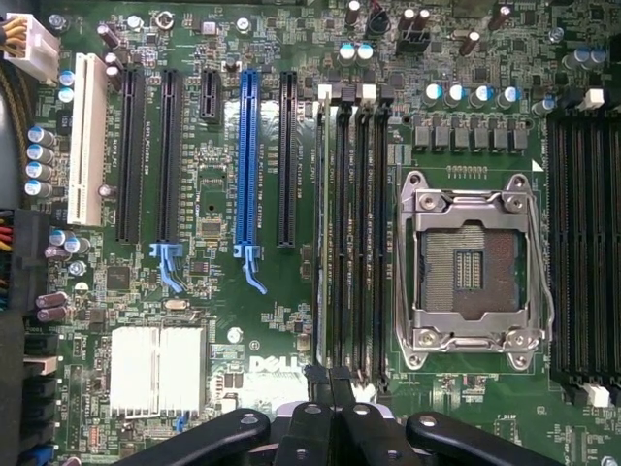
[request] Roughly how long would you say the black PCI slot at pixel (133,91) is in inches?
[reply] 3.5
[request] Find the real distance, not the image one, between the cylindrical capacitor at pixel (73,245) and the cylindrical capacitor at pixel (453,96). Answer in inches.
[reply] 8.2
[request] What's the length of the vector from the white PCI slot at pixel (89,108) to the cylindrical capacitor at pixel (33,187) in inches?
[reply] 1.9
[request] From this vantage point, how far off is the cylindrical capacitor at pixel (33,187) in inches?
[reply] 7.5
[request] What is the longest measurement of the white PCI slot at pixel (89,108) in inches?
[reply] 3.4
